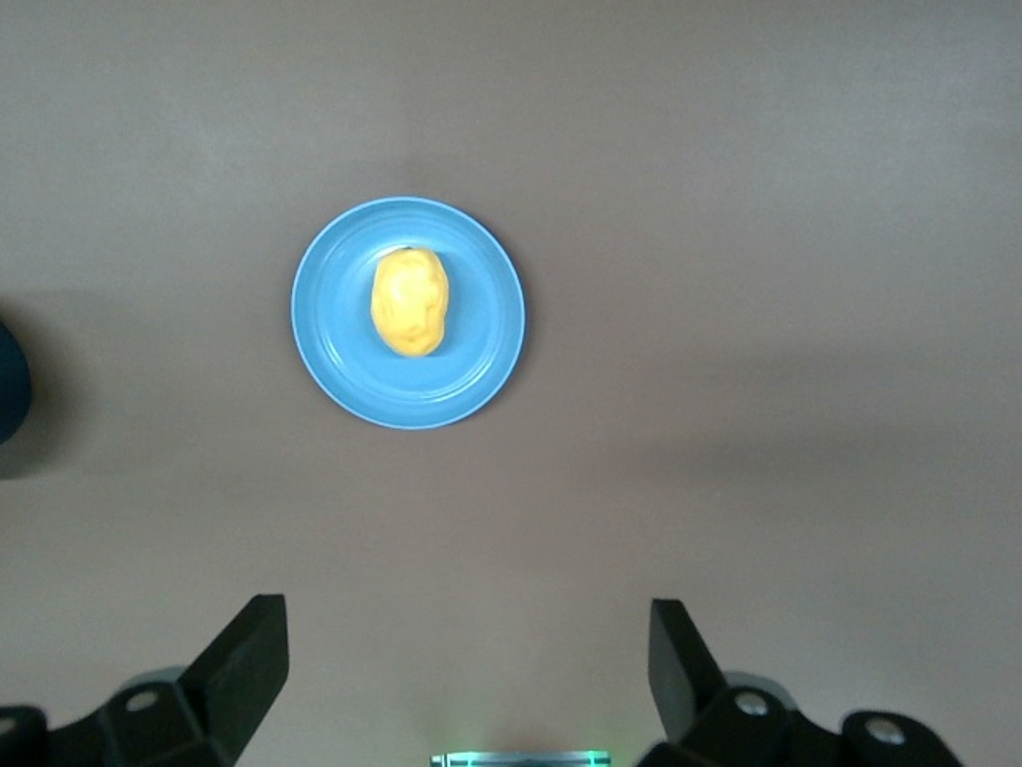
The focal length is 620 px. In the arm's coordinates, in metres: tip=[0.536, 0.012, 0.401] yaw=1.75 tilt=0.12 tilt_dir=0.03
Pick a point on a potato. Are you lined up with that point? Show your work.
Potato: at (412, 302)
Going straight down, the gripper lands at: (505, 352)
Gap right in the picture ≈ -0.073 m
Gap up in the picture ≈ 0.048 m
Picture right, in the arm's axes = (cos(yaw), sin(yaw)) = (cos(1.75), sin(1.75)) = (-0.178, 0.984)
Picture up, in the arm's axes = (-sin(yaw), cos(yaw)) = (-0.984, -0.178)
Move = gap right * picture right + gap up * picture up = -0.073 * (-0.178, 0.984) + 0.048 * (-0.984, -0.178) = (-0.034, -0.080) m
New position = tip + move = (0.536, 0.012) + (-0.034, -0.080) = (0.502, -0.068) m
Distance to move = sqrt((-0.034)^2 + (-0.080)^2) = 0.087 m
Lined up (within 0.02 m)? 0.087 >= 0.02, so no
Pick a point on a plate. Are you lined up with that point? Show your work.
Plate: at (479, 336)
Going straight down, the gripper lands at: (505, 352)
Gap right in the picture ≈ -0.022 m
Gap up in the picture ≈ 0.013 m
Picture right, in the arm's axes = (cos(yaw), sin(yaw)) = (cos(1.75), sin(1.75)) = (-0.178, 0.984)
Picture up, in the arm's axes = (-sin(yaw), cos(yaw)) = (-0.984, -0.178)
Move = gap right * picture right + gap up * picture up = -0.022 * (-0.178, 0.984) + 0.013 * (-0.984, -0.178) = (-0.009, -0.024) m
New position = tip + move = (0.536, 0.012) + (-0.009, -0.024) = (0.527, -0.012) m
Distance to move = sqrt((-0.009)^2 + (-0.024)^2) = 0.026 m
Lined up (within 0.02 m)? 0.026 >= 0.02, so no
